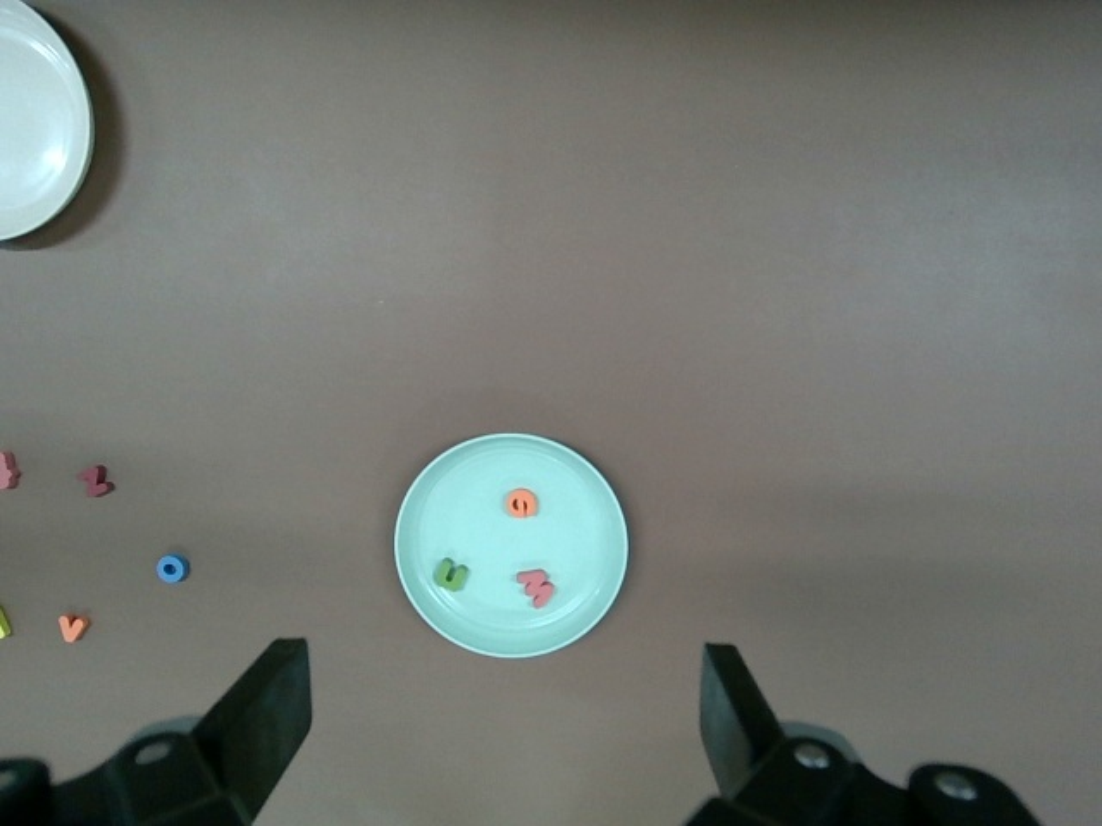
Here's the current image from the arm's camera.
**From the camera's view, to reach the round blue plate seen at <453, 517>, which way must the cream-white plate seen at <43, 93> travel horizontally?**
right

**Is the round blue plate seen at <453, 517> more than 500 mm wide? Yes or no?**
no

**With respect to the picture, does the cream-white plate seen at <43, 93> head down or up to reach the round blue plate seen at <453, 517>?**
down

